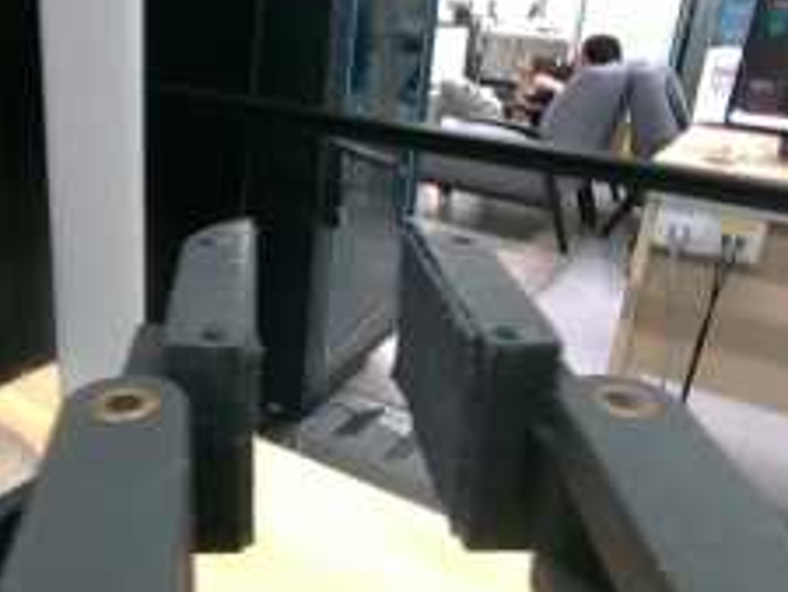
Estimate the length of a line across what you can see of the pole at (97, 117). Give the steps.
Actual span ≈ 1.8 cm
Edges: (47, 117), (141, 117)
Span in pixels = 141 − 47 = 94 px
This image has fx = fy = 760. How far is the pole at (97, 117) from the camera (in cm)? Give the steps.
Depth = focal length × actual span ÷ span in pixels = 760 × 1.8 ÷ 94 = 14.6 cm
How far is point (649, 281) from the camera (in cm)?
139.8
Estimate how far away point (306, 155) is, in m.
1.488
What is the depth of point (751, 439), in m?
1.885
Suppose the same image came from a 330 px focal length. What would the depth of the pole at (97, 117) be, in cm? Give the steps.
Depth = focal length × actual span ÷ span in pixels = 330 × 1.8 ÷ 94 = 6.3 cm
